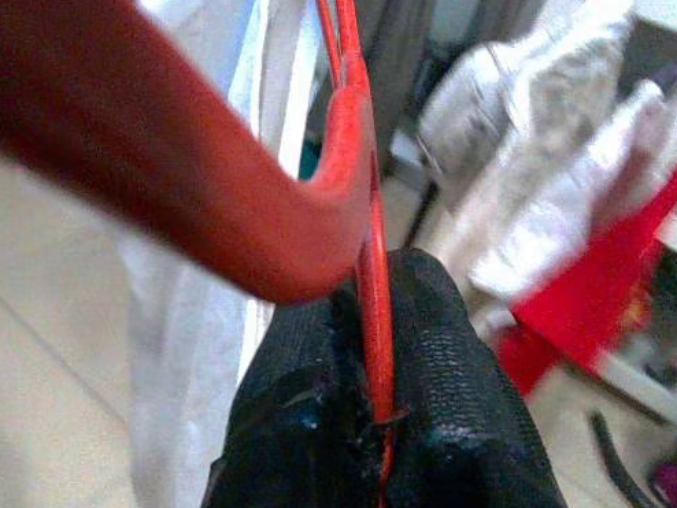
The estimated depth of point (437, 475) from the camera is 58 millimetres.
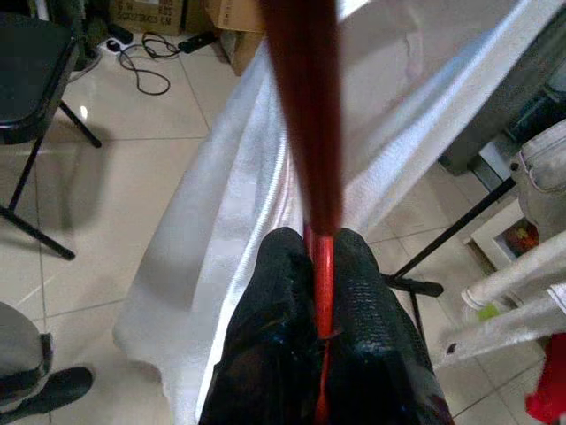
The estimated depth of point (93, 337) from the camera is 827 millimetres.
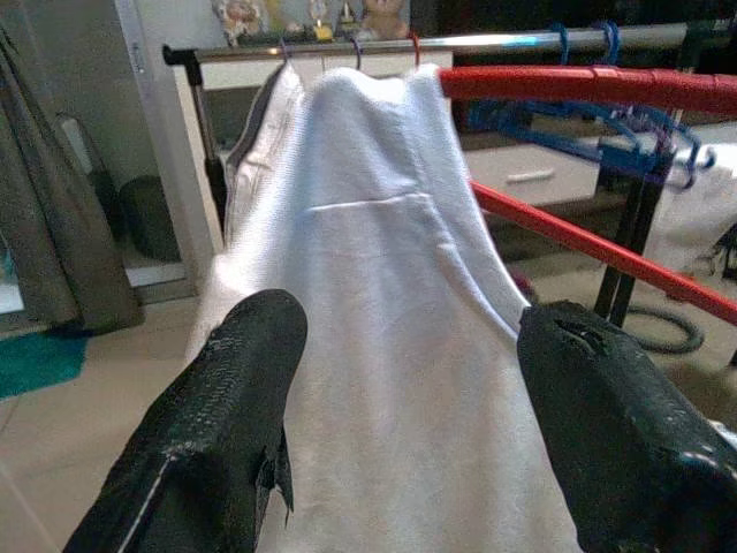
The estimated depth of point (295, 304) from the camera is 100 millimetres.
